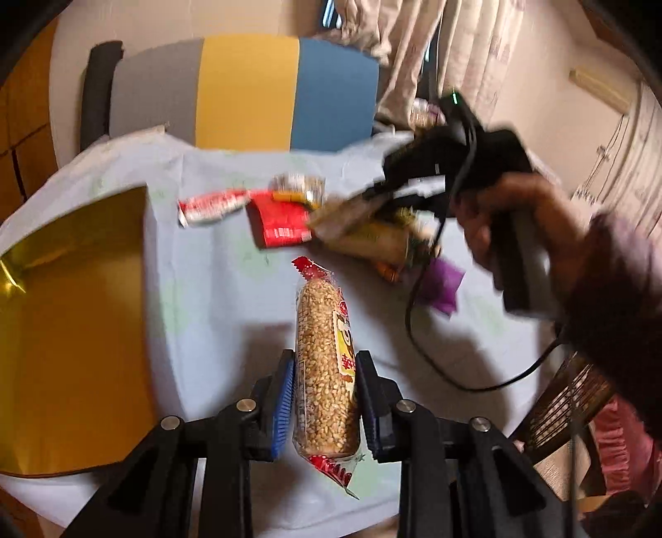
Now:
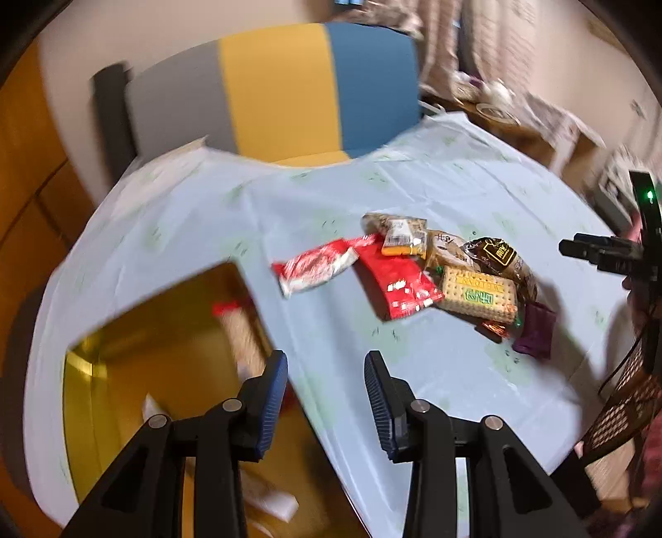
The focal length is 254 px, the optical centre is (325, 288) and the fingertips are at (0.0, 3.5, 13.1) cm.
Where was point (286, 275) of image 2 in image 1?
[185, 208]
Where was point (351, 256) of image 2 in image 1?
[245, 199]
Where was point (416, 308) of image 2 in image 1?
[293, 241]
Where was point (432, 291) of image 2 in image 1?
[312, 229]
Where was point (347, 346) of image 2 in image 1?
[219, 266]
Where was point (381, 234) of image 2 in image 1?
[280, 188]
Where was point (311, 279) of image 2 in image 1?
[206, 213]
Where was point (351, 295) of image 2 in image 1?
[238, 228]
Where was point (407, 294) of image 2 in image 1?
[286, 228]
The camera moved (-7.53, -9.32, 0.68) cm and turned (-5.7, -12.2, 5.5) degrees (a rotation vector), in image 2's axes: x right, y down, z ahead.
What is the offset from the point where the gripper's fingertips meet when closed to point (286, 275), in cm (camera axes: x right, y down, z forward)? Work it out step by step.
Same point in image 1: (185, 208)
Lens distortion: too large to triangulate
Estimated depth ≈ 27.0 cm
Right of the camera = (x - centre x) · depth / focal length = (286 - 325) · 27.0 / 254 = -4.1 cm
Down from the camera = (y - centre y) · depth / focal length = (275 - 288) · 27.0 / 254 = -1.4 cm
Offset = (right, down, depth) - fingertips = (-4.1, -1.4, 27.0) - (0.0, 3.5, 13.1) = (-4.1, -4.9, 13.9) cm
Would closing now pinch that exact spot? no
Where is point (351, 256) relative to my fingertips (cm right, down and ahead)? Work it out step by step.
Same point in image 1: (245, 199)
Lens distortion: too large to triangulate
Estimated depth ≈ 28.4 cm
Right of the camera = (x - centre x) · depth / focal length = (351 - 325) · 28.4 / 254 = 2.9 cm
Down from the camera = (y - centre y) · depth / focal length = (256 - 288) · 28.4 / 254 = -3.6 cm
Offset = (right, down, depth) - fingertips = (2.9, -3.6, 28.4) - (0.0, 3.5, 13.1) = (2.9, -7.1, 15.3) cm
Would closing now pinch that exact spot? no
